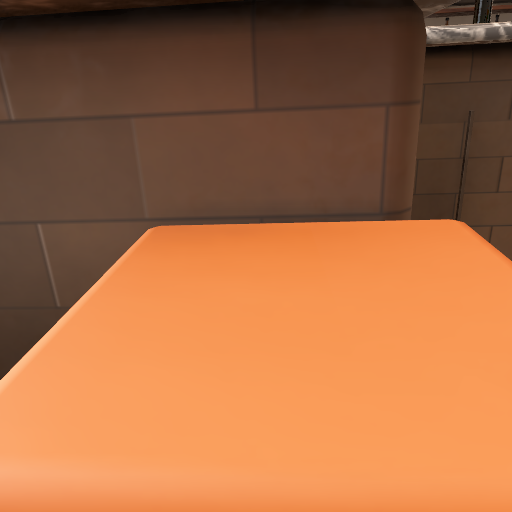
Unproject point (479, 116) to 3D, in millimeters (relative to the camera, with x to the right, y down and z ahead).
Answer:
(787, -491, 1525)

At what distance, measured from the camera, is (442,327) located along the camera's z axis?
10.77 inches

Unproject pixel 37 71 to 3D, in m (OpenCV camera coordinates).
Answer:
(-0.256, -0.216, 0.507)

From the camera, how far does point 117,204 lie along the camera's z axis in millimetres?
561

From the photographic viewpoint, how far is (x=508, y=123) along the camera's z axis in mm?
1526

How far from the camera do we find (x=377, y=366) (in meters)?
0.240

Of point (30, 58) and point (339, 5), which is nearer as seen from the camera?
point (339, 5)

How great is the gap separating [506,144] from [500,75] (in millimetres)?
238

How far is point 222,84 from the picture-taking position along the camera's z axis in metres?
0.497

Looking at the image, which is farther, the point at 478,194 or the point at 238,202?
the point at 478,194

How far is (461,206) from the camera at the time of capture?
1588 millimetres

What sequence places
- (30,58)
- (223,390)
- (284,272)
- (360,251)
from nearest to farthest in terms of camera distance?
1. (223,390)
2. (284,272)
3. (360,251)
4. (30,58)

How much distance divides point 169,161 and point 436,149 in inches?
52.01

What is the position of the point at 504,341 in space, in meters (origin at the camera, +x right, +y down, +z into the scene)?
(0.147, 0.051, 0.256)

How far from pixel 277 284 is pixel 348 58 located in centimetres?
28.7

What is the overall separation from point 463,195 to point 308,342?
4.981ft

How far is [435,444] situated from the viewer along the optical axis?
0.187 m

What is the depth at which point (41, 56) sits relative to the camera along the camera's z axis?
50.1cm

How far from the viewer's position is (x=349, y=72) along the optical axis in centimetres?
48.2

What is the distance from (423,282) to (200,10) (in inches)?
15.20

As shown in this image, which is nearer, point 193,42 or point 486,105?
point 193,42

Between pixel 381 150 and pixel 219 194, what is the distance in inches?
7.97

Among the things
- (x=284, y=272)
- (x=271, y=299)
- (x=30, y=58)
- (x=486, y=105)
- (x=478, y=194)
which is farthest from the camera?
(x=478, y=194)
